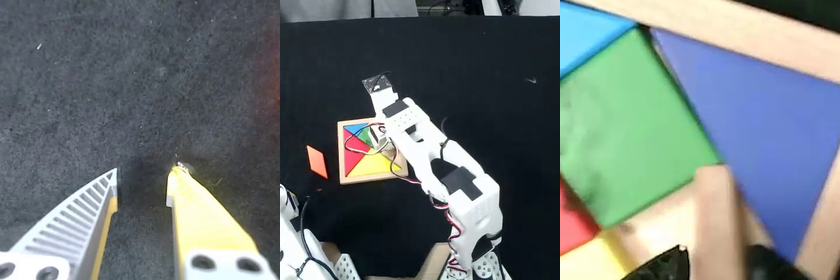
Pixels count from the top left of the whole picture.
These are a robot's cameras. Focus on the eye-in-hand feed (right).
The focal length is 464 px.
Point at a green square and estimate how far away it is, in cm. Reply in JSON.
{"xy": [616, 141], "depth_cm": 11.7}
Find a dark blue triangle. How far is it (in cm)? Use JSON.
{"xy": [769, 135], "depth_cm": 11.5}
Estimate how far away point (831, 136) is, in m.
0.114
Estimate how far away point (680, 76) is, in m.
0.112
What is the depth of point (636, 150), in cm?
11.7
